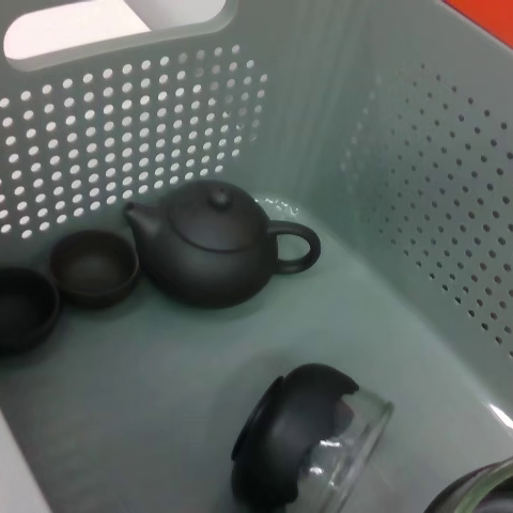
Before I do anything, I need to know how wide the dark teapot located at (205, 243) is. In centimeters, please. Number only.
8

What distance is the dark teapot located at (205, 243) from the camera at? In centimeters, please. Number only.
34

